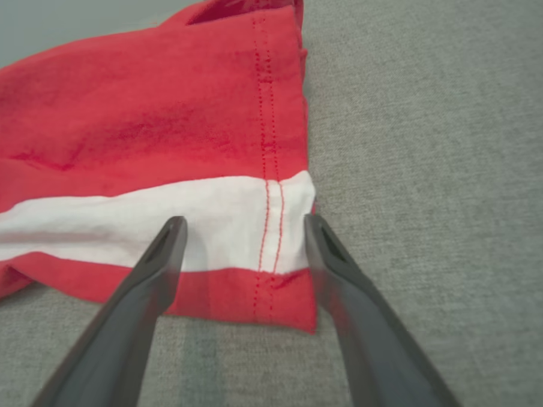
Range to the garment near <119, 124> (mm)? Roughly is fine. Don't use digits. one hundred twenty-nine millimetres
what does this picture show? a piece of cloth lies on a flat surface with two dark gripper fingers close to its edge.
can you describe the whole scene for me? a red piece of fabric with a white band and double stitching near its edge is spread over a plain grey surface. two dark gripper fingers reach in from the bottom of the view, one over the fabric and one by its edge. the rest of the surface looks empty.
Which one is more in the foreground, the spot at <299, 145> or the spot at <214, 382>? the spot at <214, 382>
please estimate depth for the spot at <263, 59>
Use mm. Roughly is fine. Don't use digits. one hundred thirty-one millimetres
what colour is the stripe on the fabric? the stripe is white.
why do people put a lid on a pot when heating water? it keeps the heat in so the water boils faster.
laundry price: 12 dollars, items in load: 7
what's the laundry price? 12 dollars
How far does the spot at <91, 47> lie from the point of view of this shot (mm)? Roughly is fine. Don't use digits. one hundred thirty-three millimetres
